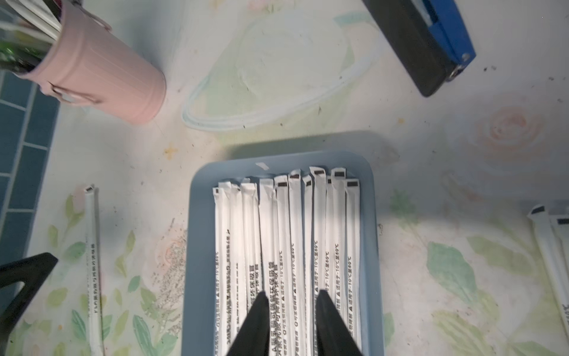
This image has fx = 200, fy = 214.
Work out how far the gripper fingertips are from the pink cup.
around 12.0 in
